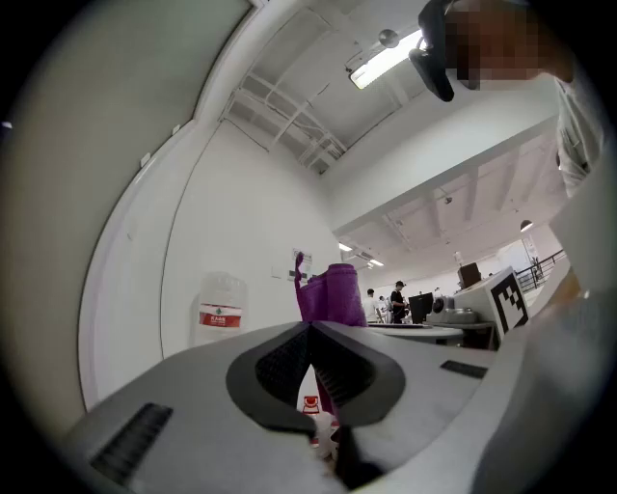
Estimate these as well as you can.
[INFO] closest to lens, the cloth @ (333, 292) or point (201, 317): the cloth @ (333, 292)
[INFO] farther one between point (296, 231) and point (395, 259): point (395, 259)
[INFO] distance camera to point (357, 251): 475 cm
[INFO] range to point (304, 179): 201 cm
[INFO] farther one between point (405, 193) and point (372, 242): point (372, 242)
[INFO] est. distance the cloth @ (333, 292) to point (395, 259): 727 cm
